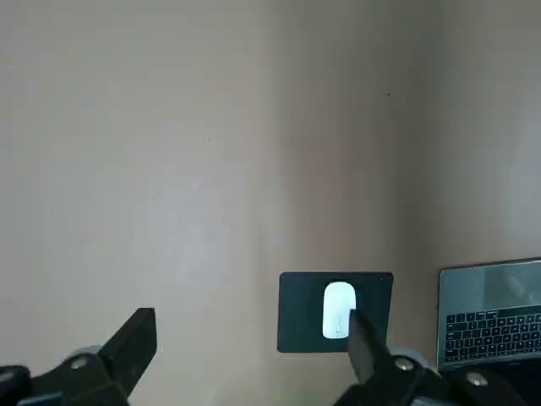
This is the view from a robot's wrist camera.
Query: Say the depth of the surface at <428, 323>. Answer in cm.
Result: 61.9
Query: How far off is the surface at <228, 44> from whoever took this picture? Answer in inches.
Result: 19.7
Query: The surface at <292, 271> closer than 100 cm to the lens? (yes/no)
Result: Yes
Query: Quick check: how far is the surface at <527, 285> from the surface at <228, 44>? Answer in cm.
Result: 68.2
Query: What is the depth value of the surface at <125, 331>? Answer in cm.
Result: 11.7
